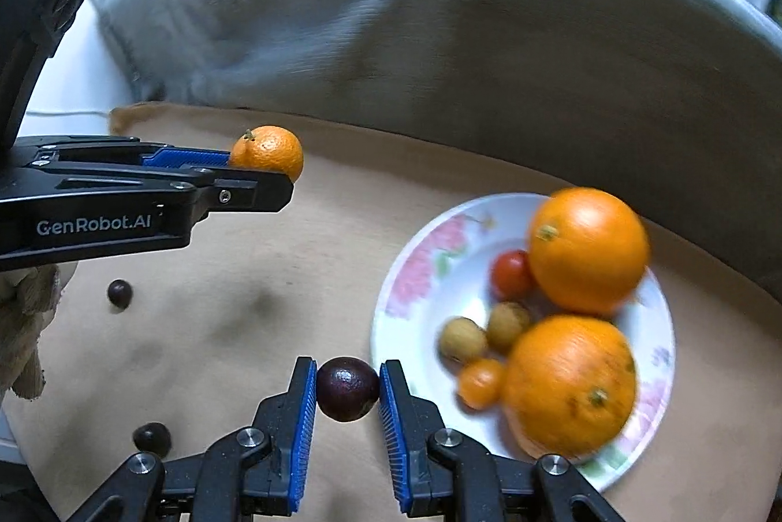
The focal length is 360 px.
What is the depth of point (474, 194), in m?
0.23
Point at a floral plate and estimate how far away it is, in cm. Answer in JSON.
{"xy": [439, 278], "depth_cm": 19.7}
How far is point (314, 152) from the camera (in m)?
0.29
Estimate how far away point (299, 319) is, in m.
0.23
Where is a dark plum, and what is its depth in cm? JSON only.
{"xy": [346, 382], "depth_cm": 11.4}
